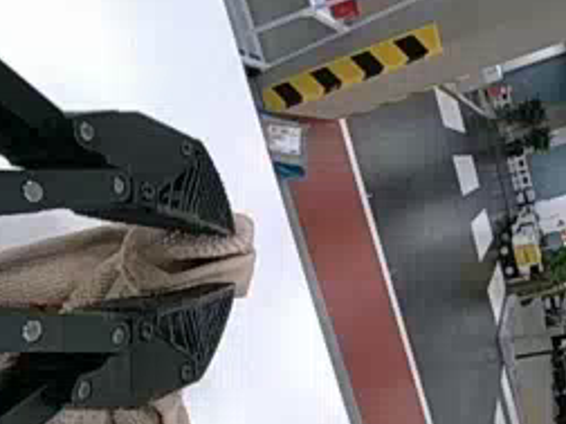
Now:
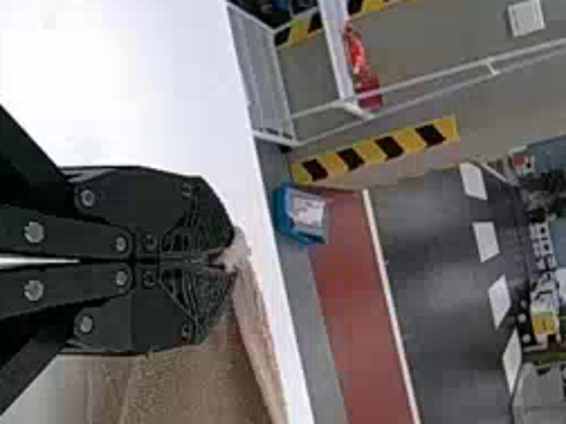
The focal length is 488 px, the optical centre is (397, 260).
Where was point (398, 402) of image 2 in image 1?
[390, 337]
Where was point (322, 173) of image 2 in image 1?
[296, 98]
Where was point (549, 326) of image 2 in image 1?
[531, 257]
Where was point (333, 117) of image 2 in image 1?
[303, 31]
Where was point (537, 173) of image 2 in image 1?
[514, 104]
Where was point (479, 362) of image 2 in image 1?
[466, 296]
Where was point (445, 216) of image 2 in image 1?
[425, 149]
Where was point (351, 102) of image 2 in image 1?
[322, 9]
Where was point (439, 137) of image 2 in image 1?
[420, 50]
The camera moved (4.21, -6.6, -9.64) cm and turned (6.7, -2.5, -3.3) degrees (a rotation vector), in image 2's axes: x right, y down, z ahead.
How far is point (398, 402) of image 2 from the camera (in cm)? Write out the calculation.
Match in image 1: (390, 337)
Lens distortion: small
With the camera's turn undone = (390, 337) rotated by (-6.7, 2.5, 3.3) degrees = (405, 397)
Disparity in x = 405 − 398 = 7 px, too small to triangulate
Depth by eye ≈ 297.3 cm
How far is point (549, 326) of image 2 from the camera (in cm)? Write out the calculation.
Match in image 1: (531, 257)
Lens distortion: small
With the camera's turn undone = (531, 257) rotated by (-6.7, 2.5, 3.3) degrees = (554, 323)
Disparity in x = 554 − 549 = 5 px, too small to triangulate
Depth by eye ≈ 841.6 cm
